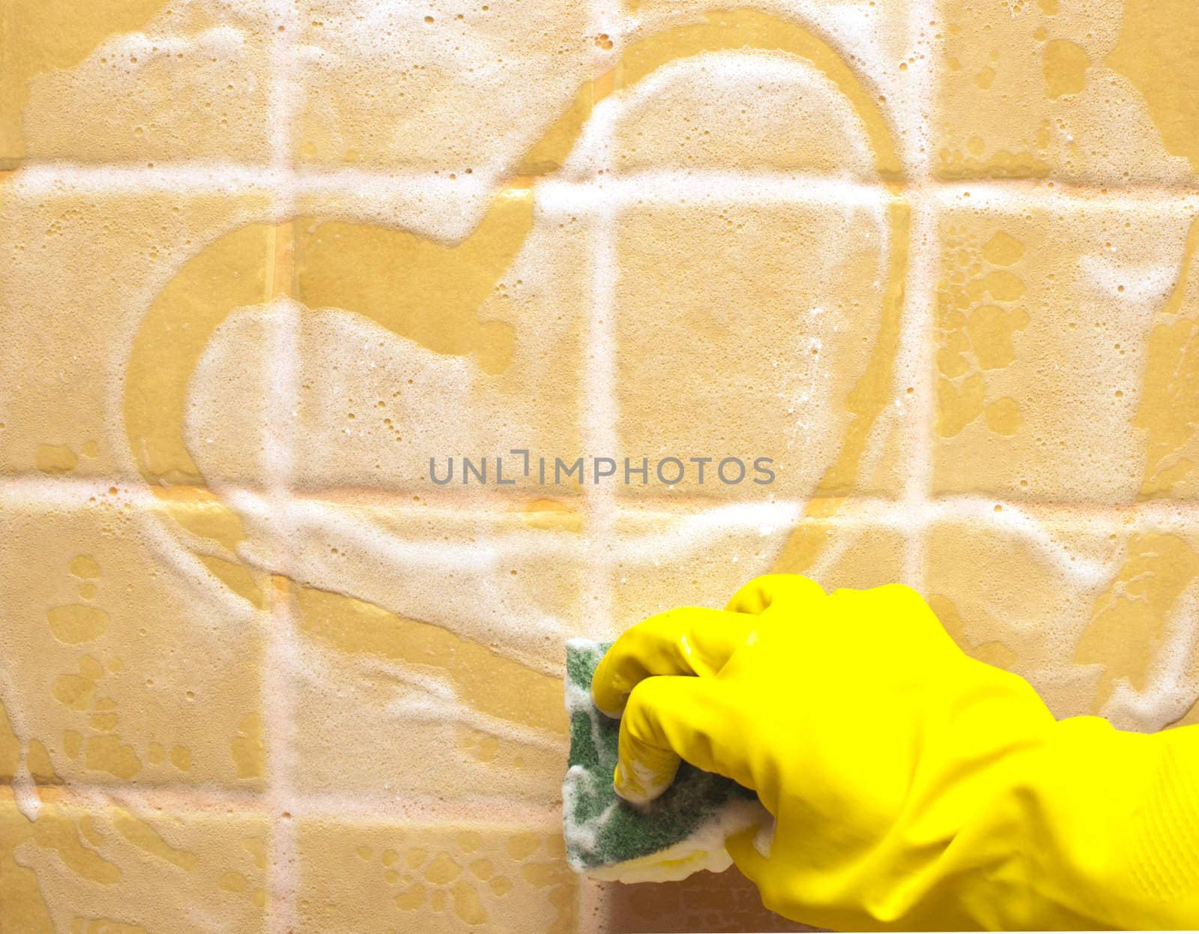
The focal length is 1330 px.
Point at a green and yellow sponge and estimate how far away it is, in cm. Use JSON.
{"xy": [647, 826], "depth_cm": 41.1}
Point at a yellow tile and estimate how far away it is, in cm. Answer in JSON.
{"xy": [439, 342], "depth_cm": 45.6}
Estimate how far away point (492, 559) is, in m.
0.455
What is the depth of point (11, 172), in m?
0.459
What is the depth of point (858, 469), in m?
0.454
